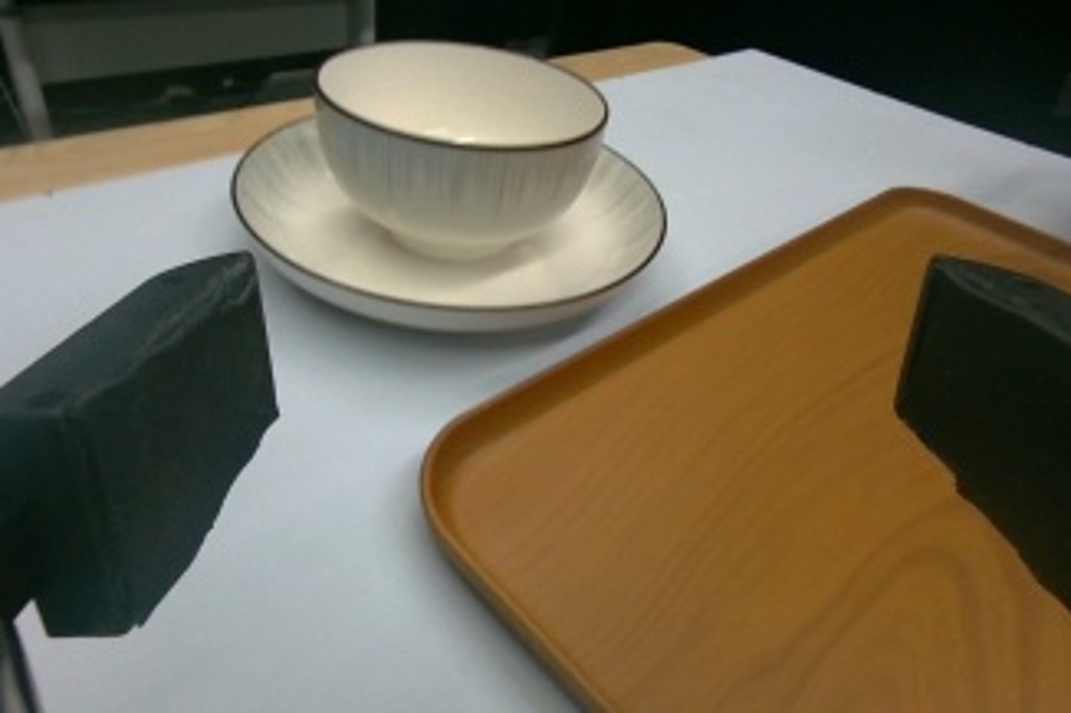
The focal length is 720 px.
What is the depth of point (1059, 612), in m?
0.20
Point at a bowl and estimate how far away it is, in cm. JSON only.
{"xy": [405, 96], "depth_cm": 32.6}
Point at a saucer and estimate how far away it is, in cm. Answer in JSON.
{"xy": [556, 264], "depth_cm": 30.9}
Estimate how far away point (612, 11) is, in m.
1.43
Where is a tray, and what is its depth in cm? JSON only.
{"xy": [701, 520], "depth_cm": 21.3}
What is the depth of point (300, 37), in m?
1.67
